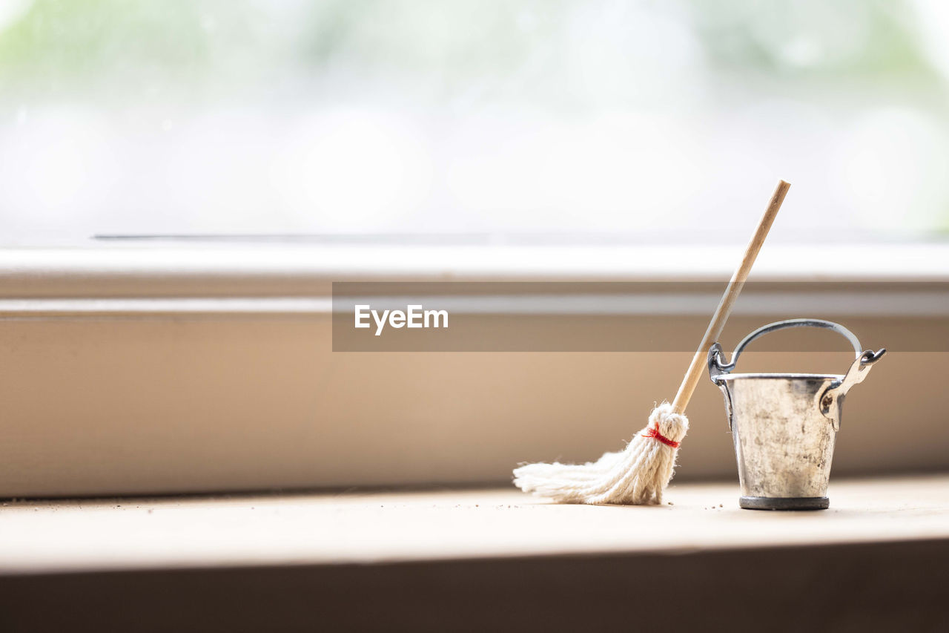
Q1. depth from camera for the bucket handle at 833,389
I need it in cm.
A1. 24.6

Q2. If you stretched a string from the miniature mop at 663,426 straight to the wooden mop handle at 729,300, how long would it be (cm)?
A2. 3.2

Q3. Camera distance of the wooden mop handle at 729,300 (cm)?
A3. 26.4

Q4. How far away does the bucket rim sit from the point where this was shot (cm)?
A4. 24.7

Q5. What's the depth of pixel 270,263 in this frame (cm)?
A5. 30.7

